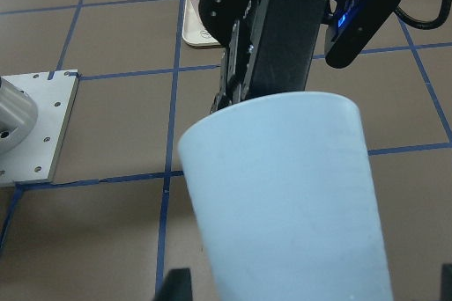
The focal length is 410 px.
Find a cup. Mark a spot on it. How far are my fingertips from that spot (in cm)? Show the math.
Where the fingertips would meet: at (313, 275), depth ≈ 16.0 cm
Cup: at (277, 165), depth ≈ 15.0 cm
Ahead = object depth - fingertip depth = 15.0 - 16.0 = -1.0 cm
Right of the fingertips ≈ -1.4 cm
Down from the fingertips ≈ -4.4 cm
Total distance = sqrt(ahead^2 + right^2 + down^2) = sqrt((-1.0)^2 + (-1.4)^2 + (-4.4)^2) = 4.7 cm
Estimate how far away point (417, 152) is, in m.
0.680
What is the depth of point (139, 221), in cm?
62.5
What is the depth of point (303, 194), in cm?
14.9
